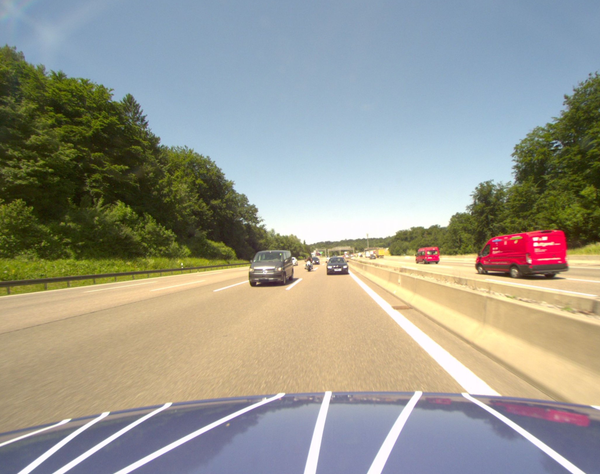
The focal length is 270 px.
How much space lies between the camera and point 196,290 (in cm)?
1454

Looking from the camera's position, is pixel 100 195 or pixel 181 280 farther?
pixel 100 195

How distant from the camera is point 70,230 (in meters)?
27.9

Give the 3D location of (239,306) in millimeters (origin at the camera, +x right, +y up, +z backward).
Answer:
(-2025, -2426, -9290)

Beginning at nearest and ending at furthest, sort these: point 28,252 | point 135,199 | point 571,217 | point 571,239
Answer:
1. point 571,239
2. point 28,252
3. point 571,217
4. point 135,199

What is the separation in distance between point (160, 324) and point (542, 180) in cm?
6424

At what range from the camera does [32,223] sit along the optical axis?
1014 inches

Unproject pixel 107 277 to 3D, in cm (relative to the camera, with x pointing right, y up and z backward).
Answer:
(-1510, -338, -2289)

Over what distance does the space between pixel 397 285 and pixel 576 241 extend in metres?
7.69

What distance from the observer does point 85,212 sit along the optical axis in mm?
32183

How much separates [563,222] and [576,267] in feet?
127

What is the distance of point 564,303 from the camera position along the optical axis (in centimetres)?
714

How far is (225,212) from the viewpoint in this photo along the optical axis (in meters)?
69.4

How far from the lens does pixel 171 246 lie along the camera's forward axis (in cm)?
4126

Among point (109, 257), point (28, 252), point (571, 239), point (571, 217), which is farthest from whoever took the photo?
point (571, 217)

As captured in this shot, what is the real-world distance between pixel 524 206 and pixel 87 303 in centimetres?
6473

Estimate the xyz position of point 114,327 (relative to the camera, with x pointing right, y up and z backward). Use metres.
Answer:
(-4.67, -2.35, -7.21)

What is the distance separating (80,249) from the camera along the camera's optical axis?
91.4 feet

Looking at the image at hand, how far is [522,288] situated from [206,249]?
161 ft

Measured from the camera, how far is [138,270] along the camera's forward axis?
3131cm

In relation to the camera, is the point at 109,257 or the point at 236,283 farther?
the point at 109,257

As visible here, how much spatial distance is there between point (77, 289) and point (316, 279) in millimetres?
15845

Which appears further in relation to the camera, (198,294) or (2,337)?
(198,294)
